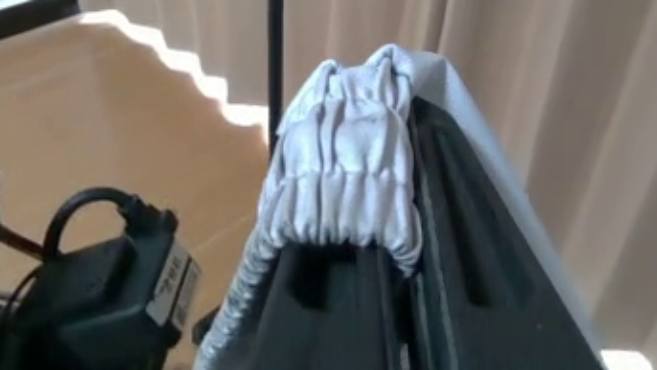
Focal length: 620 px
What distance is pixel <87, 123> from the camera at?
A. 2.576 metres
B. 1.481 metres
B.
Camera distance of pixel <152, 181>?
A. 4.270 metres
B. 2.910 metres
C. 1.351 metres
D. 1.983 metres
C.
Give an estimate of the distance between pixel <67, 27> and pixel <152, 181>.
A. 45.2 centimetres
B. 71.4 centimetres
B.
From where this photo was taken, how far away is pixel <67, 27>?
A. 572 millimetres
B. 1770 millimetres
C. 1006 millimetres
B.
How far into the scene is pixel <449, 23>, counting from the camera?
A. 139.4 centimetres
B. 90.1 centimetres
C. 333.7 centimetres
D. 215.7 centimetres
B.
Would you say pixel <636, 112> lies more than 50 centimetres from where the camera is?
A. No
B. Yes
B.
